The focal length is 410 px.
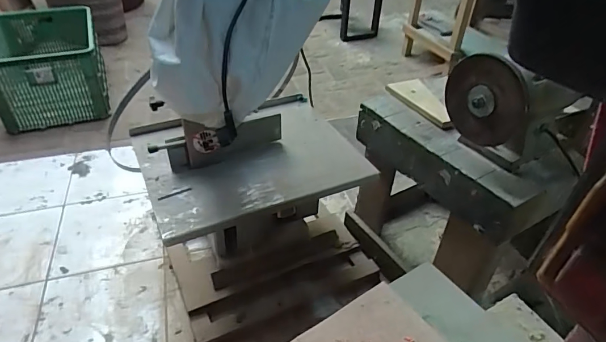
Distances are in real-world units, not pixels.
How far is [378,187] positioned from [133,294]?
0.700 meters

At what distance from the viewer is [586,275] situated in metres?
0.120

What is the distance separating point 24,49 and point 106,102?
2.941ft

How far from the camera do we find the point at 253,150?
94.8 centimetres

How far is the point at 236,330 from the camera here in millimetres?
963

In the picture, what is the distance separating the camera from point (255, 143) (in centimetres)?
95.0

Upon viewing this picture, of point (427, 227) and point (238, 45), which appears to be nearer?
point (238, 45)

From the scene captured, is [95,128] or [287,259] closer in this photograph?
[287,259]

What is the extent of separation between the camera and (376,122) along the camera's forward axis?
36.67 inches

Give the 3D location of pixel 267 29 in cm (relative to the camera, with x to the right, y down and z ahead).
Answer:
(-5.6, -22.1, 64.1)

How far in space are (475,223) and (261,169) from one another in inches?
17.51

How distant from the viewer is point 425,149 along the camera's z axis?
2.720ft

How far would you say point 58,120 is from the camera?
70.33 inches

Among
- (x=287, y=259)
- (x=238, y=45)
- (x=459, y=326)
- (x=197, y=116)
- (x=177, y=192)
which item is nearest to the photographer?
(x=459, y=326)

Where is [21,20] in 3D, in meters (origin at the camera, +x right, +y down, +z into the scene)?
(-1.508, -0.805, 2.192)

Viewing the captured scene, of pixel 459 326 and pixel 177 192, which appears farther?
pixel 177 192

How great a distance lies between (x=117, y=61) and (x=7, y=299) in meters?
1.708

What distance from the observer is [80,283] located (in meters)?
1.079

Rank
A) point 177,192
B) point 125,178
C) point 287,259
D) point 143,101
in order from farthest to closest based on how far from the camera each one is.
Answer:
1. point 143,101
2. point 125,178
3. point 287,259
4. point 177,192

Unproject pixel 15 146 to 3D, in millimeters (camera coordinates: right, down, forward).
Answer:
(-1228, -105, 1745)

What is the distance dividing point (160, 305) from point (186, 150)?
16.81 inches

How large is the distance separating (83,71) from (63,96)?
0.137 m

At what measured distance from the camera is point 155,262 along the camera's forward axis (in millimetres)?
1140
